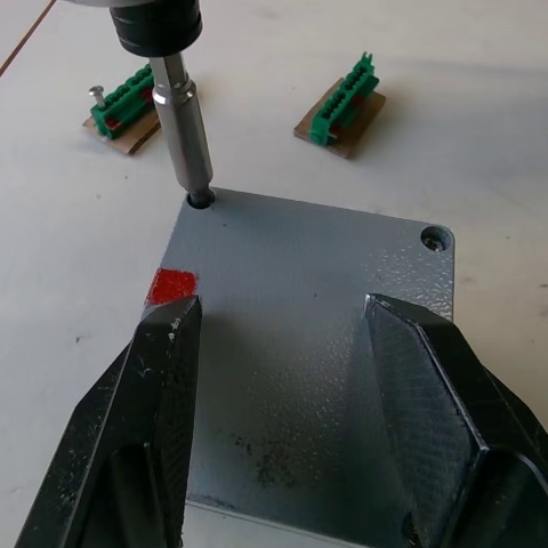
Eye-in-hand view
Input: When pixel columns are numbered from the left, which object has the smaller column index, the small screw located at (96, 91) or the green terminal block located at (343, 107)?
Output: The small screw.
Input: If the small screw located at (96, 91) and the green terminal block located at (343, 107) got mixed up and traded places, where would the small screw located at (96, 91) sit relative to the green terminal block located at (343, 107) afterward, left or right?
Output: Right.
